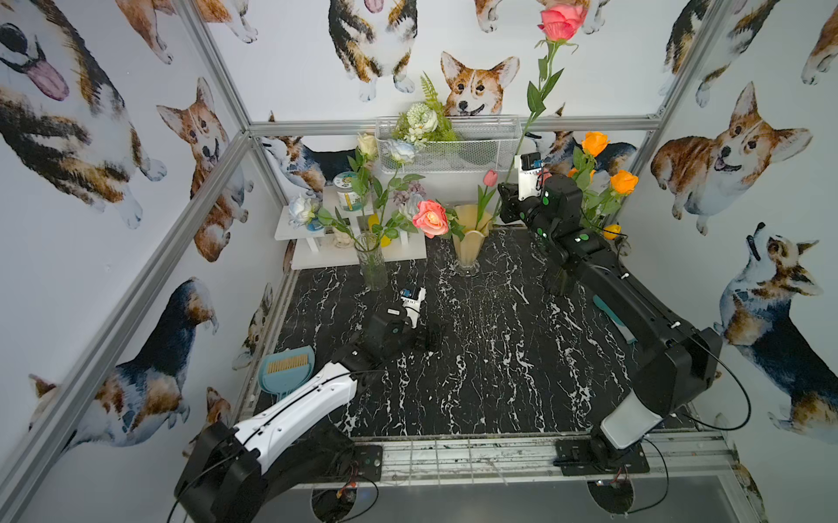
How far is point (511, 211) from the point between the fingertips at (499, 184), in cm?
10.4
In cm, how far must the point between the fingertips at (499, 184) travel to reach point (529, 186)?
10.9
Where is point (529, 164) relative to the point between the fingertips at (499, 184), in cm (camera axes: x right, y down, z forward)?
3.3, -1.0, -13.2
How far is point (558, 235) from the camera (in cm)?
59.6
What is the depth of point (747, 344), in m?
0.721
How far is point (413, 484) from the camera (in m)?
0.735
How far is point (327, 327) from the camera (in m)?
0.987
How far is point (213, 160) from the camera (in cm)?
81.2
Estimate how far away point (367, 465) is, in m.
0.746
